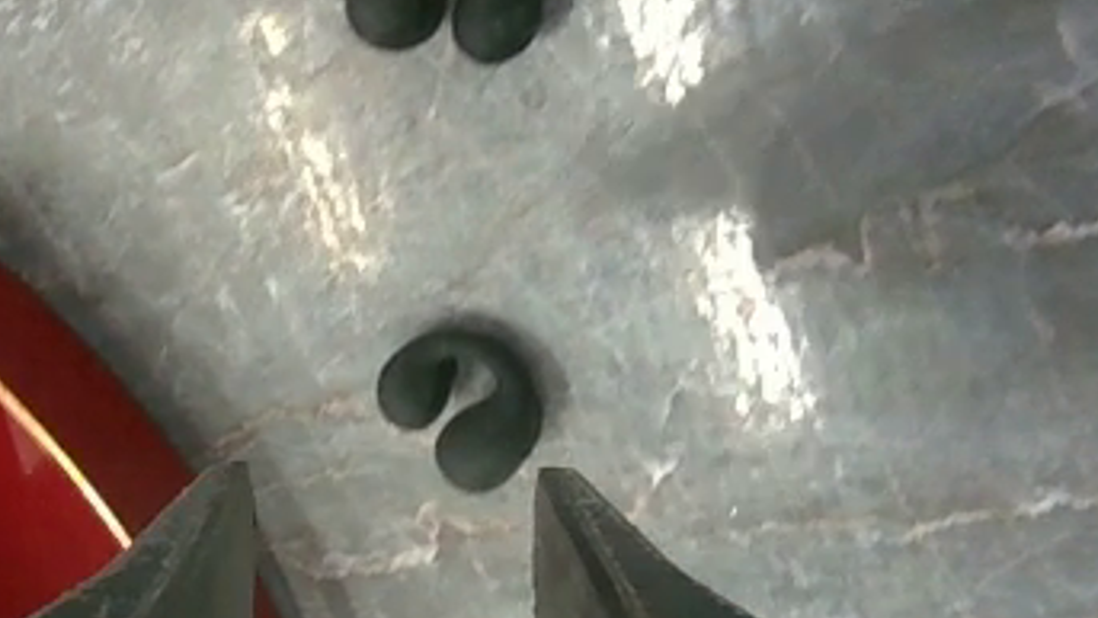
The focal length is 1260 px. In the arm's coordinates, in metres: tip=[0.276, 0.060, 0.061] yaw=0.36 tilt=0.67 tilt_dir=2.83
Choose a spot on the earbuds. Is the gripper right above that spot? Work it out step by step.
Earbuds: at (465, 405)
Where the gripper would land: (575, 330)
Offset right in the image ≈ -0.017 m
Offset up in the image ≈ -0.018 m
Image right, in the arm's axes = (cos(yaw), sin(yaw)) = (cos(0.36), sin(0.36)) = (0.936, 0.352)
Image up, in the arm's axes = (-sin(yaw), cos(yaw)) = (-0.352, 0.936)
Move = offset right × image right + offset up × image up = -0.017 × (0.936, 0.352) + (-0.018) × (-0.352, 0.936) = (-0.010, -0.023) m
Target = tip + move = (0.276, 0.060) + (-0.010, -0.023) = (0.266, 0.037) m
Length of the move = √((-0.010)² + (-0.023)²) = 0.025 m
Lined up (within 0.02 m)? 0.025 ≥ 0.02, so no
